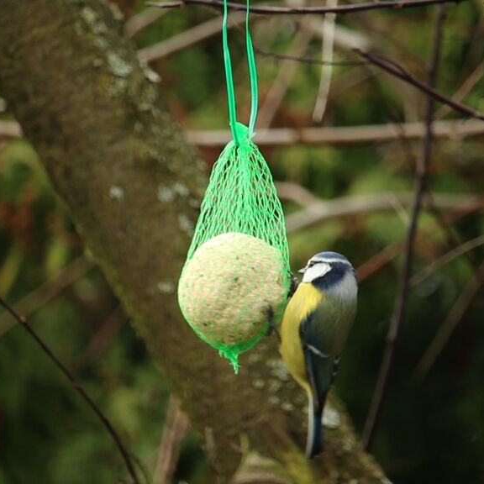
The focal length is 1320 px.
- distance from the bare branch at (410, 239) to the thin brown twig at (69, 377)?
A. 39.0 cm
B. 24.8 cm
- B
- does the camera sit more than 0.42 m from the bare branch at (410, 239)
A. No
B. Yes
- B
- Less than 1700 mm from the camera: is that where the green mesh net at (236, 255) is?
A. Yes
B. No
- A
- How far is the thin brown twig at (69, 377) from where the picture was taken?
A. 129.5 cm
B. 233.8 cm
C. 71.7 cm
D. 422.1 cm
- C
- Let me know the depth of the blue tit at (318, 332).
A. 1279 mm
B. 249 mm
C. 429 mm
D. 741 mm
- D
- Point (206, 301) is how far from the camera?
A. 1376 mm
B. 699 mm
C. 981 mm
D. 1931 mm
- B
